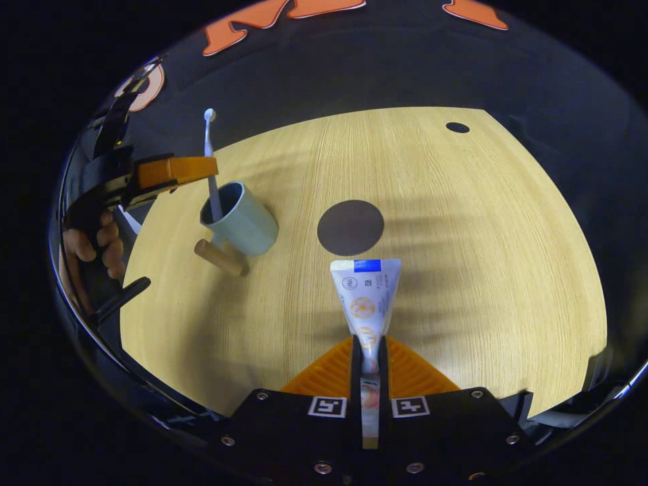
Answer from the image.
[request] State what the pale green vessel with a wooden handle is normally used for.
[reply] It is a mug, normally used for holding drinks.
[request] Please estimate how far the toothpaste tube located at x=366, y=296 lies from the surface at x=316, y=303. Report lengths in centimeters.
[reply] 12.7 centimetres
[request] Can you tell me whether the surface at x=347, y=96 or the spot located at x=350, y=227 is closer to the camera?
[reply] the spot located at x=350, y=227
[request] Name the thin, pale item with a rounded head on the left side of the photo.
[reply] It is a toothbrush.
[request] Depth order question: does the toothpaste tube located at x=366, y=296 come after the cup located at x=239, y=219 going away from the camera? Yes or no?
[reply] no
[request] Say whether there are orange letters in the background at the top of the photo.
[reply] Yes, there are orange letters along the top of the photo.
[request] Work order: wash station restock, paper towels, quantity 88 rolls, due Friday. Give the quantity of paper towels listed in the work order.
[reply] 88 rolls
